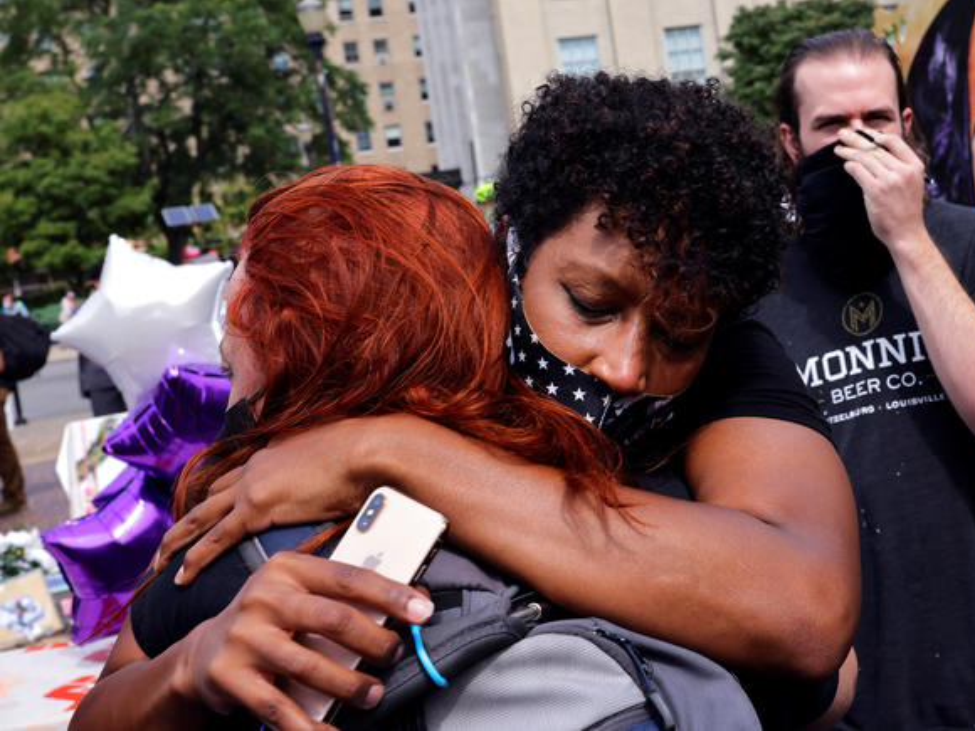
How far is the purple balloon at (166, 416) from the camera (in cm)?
265.9
